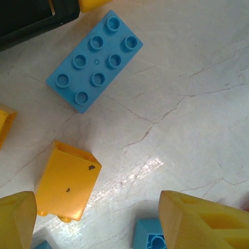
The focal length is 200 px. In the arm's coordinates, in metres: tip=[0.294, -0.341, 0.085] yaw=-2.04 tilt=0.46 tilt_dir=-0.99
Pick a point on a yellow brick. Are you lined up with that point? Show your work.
Yellow brick: pixel (68, 181)
Going straight down, the gripper lands at: (83, 179)
Error right in the picture ≈ -0.009 m
Error up in the picture ≈ 0.000 m
Picture right, in the arm's axes = (cos(yaw), sin(yaw)) = (cos(-2.04), sin(-2.04)) = (-0.452, -0.892)
Picture up, in the arm's axes = (-sin(yaw), cos(yaw)) = (0.892, -0.452)
Move = error right × picture right + error up × picture up = -0.009 × (-0.452, -0.892) + 0.000 × (0.892, -0.452) = (0.004, 0.008) m
Target = tip + move = (0.294, -0.341) + (0.004, 0.008) = (0.298, -0.333) m
Distance to move = √(0.004² + 0.008²) = 0.009 m
Lined up (within 0.02 m)? 0.009 < 0.02, so yes
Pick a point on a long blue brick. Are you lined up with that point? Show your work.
Long blue brick: pixel (94, 61)
Going straight down, the gripper lands at: (83, 179)
Error right in the picture ≈ 0.009 m
Error up in the picture ≈ 0.074 m
Picture right, in the arm's axes = (cos(yaw), sin(yaw)) = (cos(-2.04), sin(-2.04)) = (-0.452, -0.892)
Picture up, in the arm's axes = (-sin(yaw), cos(yaw)) = (0.892, -0.452)
Move = error right × picture right + error up × picture up = 0.009 × (-0.452, -0.892) + 0.074 × (0.892, -0.452) = (0.062, -0.041) m
Target = tip + move = (0.294, -0.341) + (0.062, -0.041) = (0.356, -0.382) m
Distance to move = √(0.062² + (-0.041)²) = 0.074 m
Lined up (within 0.02 m)? 0.074 ≥ 0.02, so no
